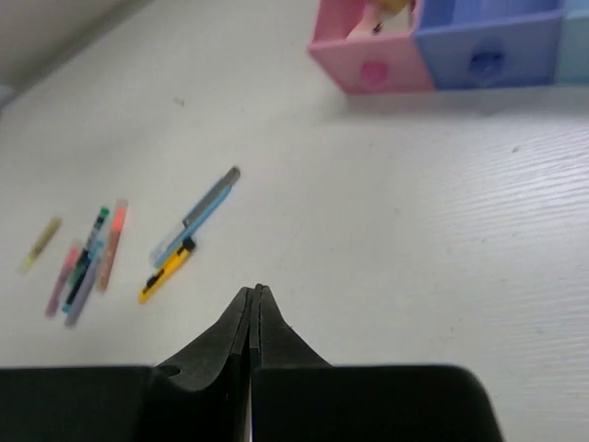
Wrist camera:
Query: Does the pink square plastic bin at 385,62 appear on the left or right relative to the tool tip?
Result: right
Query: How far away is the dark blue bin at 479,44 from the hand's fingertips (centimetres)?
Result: 20.5
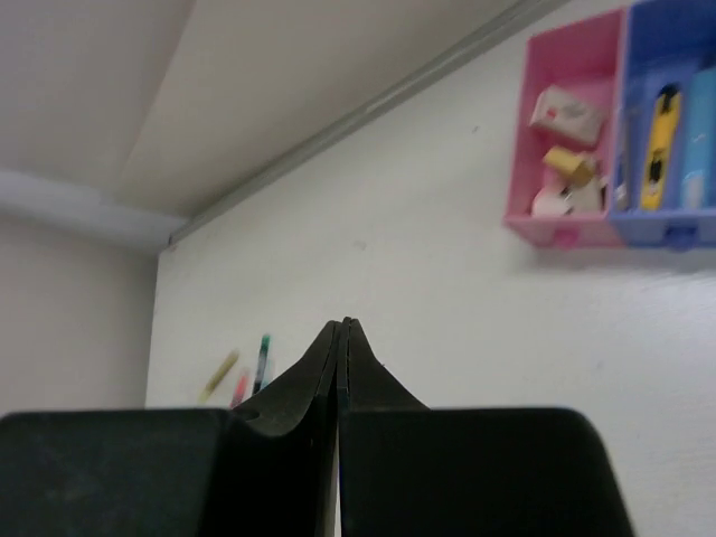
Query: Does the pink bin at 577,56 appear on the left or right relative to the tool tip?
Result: right
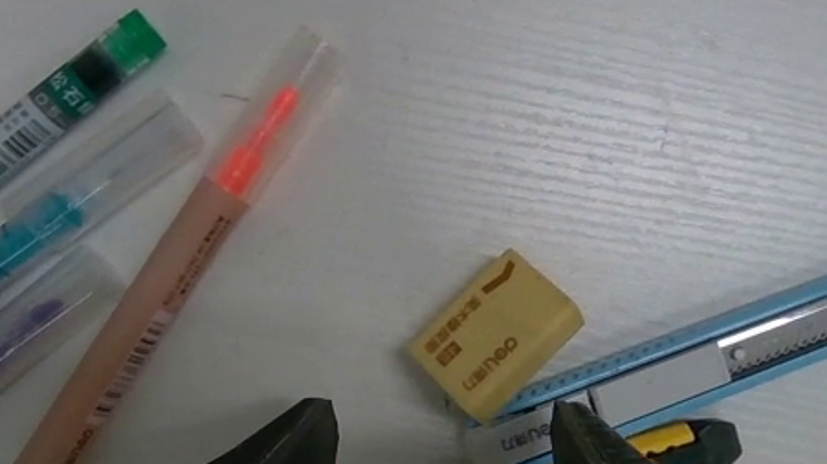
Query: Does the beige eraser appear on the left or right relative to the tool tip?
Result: right
